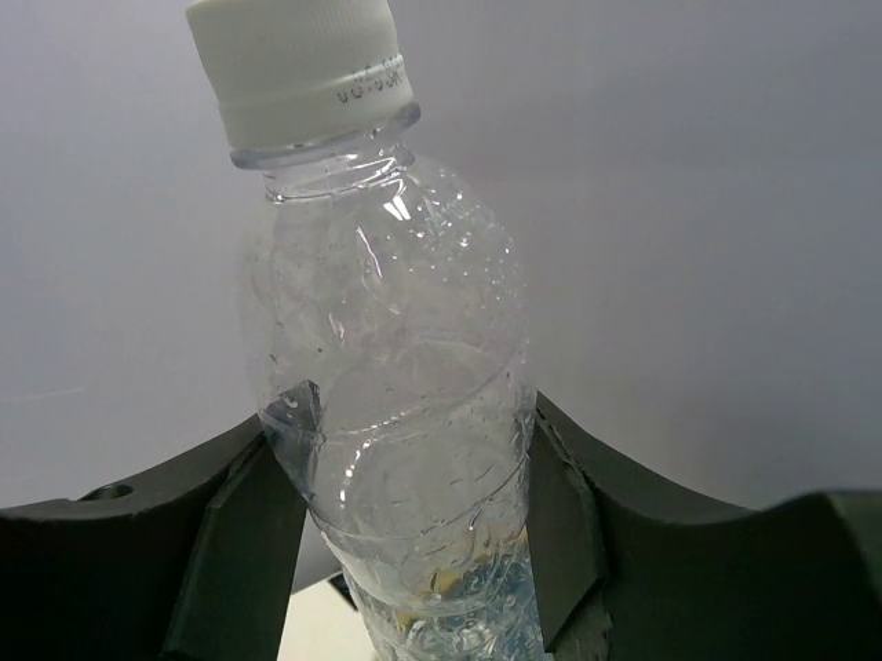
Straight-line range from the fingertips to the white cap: 9 centimeters.
